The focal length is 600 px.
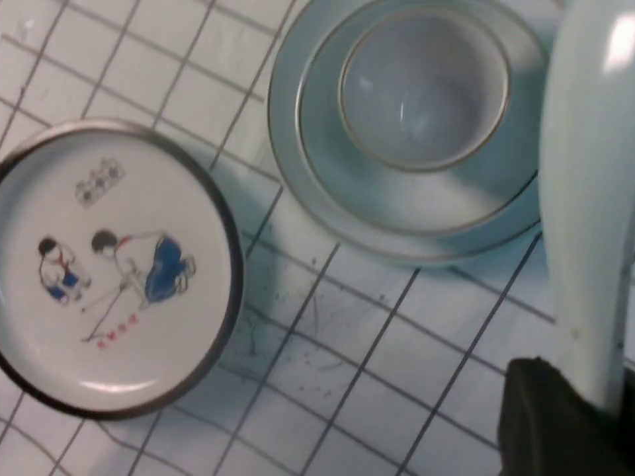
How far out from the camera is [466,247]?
0.315 metres

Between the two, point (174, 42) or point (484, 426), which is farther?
point (174, 42)

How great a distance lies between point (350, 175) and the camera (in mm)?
316

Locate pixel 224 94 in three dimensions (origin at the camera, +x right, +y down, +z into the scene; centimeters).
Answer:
(-5.7, -8.8, 37.2)

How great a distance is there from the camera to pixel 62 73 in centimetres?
40.1

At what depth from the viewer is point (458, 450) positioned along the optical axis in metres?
0.333

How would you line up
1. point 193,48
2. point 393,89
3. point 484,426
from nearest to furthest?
point 393,89 < point 484,426 < point 193,48

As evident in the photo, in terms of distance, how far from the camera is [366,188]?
31.6 centimetres

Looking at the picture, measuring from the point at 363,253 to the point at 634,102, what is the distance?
0.826ft

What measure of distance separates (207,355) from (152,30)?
0.205 m

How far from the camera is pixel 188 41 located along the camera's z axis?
379 mm

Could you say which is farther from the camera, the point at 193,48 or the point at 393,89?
the point at 193,48

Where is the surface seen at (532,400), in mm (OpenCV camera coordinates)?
(33, 25, 90)

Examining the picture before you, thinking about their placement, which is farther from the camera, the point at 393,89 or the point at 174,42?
the point at 174,42

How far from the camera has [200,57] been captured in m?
0.377

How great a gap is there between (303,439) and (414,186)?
16.5 cm

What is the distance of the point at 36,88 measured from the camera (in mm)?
405

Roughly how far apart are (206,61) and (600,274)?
32.8 cm

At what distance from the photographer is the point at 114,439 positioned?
389mm

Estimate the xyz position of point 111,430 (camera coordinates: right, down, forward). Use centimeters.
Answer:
(-13.2, 12.3, 39.0)

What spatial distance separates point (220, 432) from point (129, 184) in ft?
0.538

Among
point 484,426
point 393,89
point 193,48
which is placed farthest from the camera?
point 193,48
